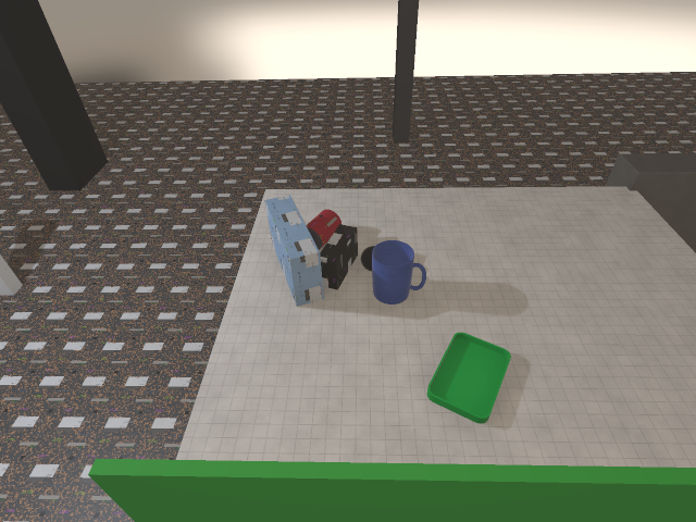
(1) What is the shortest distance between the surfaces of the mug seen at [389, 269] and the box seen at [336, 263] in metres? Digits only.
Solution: 0.078
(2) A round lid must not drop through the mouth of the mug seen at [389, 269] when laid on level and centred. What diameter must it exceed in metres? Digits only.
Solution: 0.094
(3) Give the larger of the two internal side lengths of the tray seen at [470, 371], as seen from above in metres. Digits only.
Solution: 0.171
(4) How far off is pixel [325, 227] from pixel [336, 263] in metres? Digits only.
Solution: 0.184
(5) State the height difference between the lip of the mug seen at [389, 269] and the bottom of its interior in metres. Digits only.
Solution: 0.121
